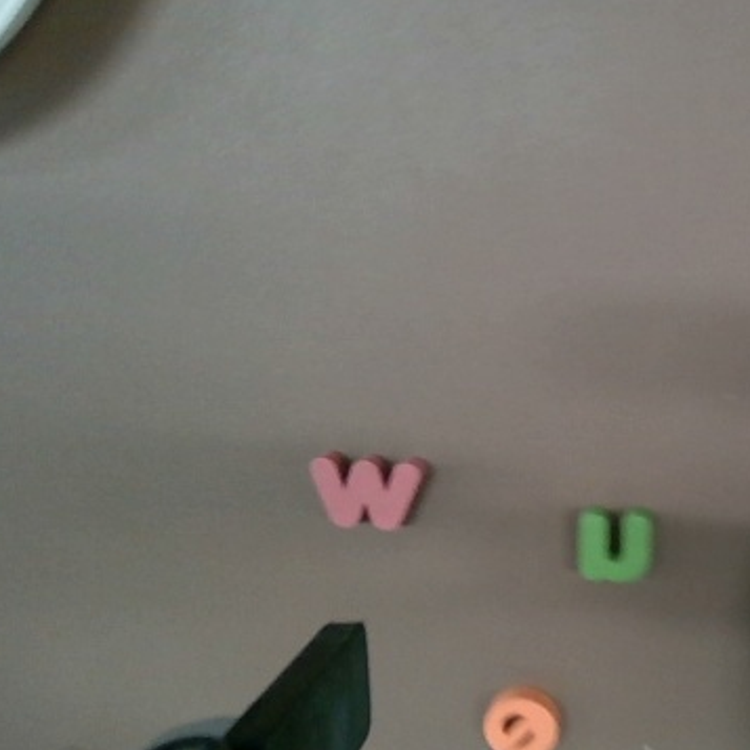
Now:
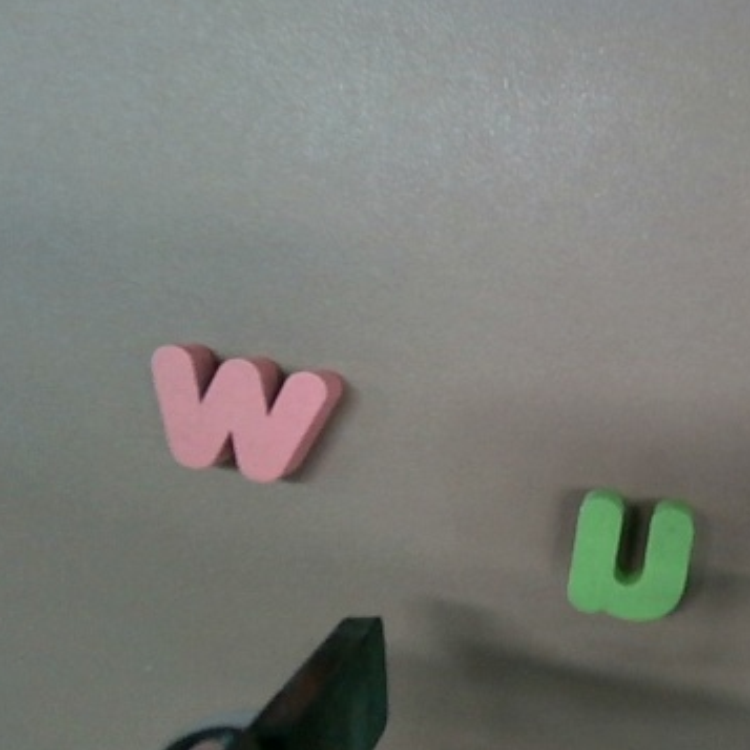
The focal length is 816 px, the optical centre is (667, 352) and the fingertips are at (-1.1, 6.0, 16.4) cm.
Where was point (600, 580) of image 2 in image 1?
[598, 561]
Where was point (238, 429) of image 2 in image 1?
[368, 501]
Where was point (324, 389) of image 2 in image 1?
[416, 471]
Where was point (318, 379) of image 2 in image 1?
[412, 466]
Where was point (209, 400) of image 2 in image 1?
[348, 487]
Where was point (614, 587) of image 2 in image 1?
[608, 564]
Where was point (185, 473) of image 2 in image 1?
[340, 531]
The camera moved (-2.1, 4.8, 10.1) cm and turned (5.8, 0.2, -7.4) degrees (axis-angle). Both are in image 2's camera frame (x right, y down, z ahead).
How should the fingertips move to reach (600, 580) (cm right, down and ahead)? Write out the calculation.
Same point in image 1: (598, 561)
Lens distortion: small
Corrected for the turn = (598, 561) rotated by (-5.8, -0.2, 7.4) degrees = (560, 640)
Disparity in y = 640 - 580 = 60 px
Pixels from centre = 640 - 352 = 288 px
Depth = (focal length * move down - pixels from centre * move ahead) / disparity = (816 * 4.8 - 288 * 10.1) / 60 = (3916.8 - 2908.8) / 60 = 1008 / 60 = 16.8 cm
Right of the camera = (x - centre x) * depth / focal length = (600 - 667) * 16.8 / 816 = -1.4 cm
Down from the camera = (y - centre y) * depth / focal length = (580 - 352) * 16.8 / 816 = 4.7 cm
Offset = (right, down, depth) - fingertips = (-1.4, 4.7, 16.8) - (-1.1, 6.0, 16.4) = (-0.3, -1.3, 0.4) cm
Between the fingers? maybe
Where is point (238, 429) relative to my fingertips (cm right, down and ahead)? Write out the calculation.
Same point in image 1: (368, 501)
Lens distortion: small
Corrected for the turn = (368, 501) rotated by (-5.8, -0.2, 7.4) degrees = (336, 547)
Disparity in y = 547 - 429 = 118 px
Pixels from centre = 547 - 352 = 195 px
Depth = (focal length * move down - pixels from centre * move ahead) / disparity = (816 * 4.8 - 195 * 10.1) / 118 = (3916.8 - 1969.5) / 118 = 1947.3 / 118 = 16.5 cm
Right of the camera = (x - centre x) * depth / focal length = (238 - 667) * 16.5 / 816 = -8.7 cm
Down from the camera = (y - centre y) * depth / focal length = (429 - 352) * 16.5 / 816 = 1.6 cm
Offset = (right, down, depth) - fingertips = (-8.7, 1.6, 16.5) - (-1.1, 6.0, 16.4) = (-7.6, -4.4, 0.1) cm
Between the fingers? no
